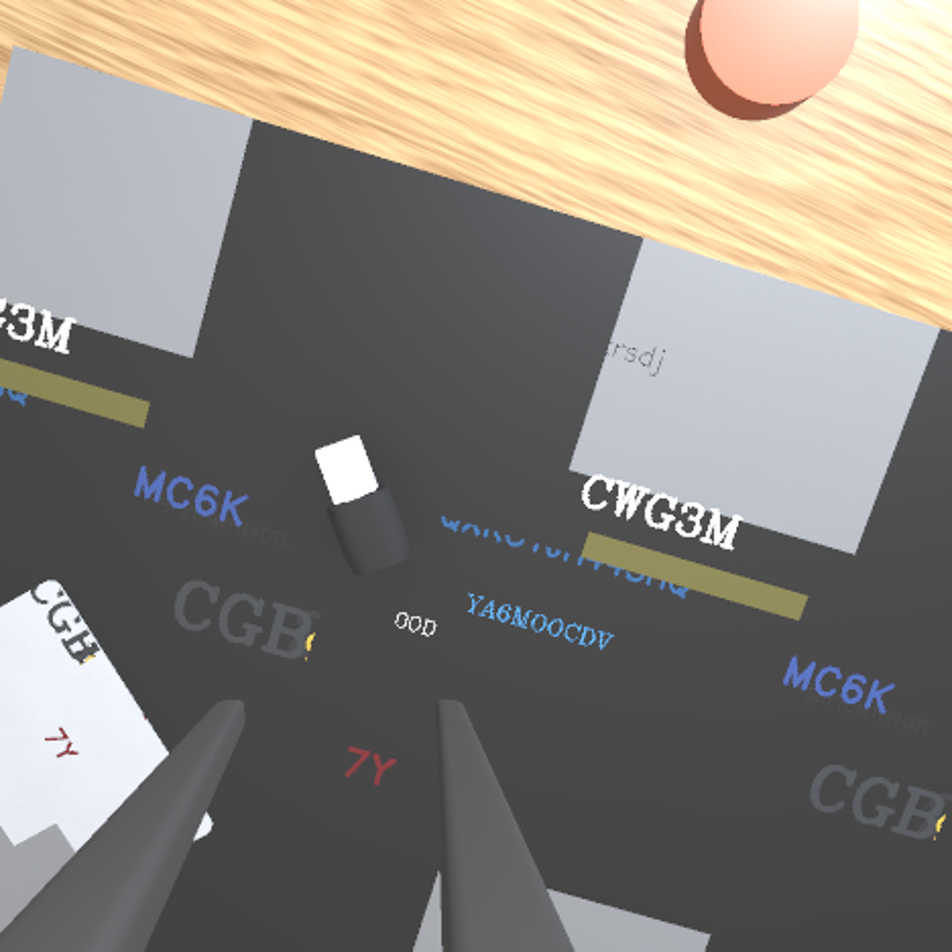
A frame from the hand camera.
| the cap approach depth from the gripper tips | 8.1 centimeters |
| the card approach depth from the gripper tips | 8.4 centimeters |
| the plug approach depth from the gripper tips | 7.4 centimeters |
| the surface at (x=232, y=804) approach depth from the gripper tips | 8.3 centimeters |
